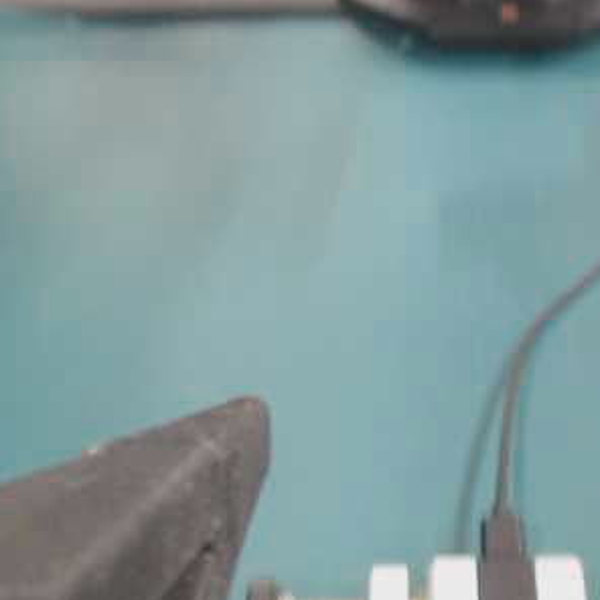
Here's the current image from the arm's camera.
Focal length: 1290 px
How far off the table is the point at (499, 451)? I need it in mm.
Its height is 0mm.
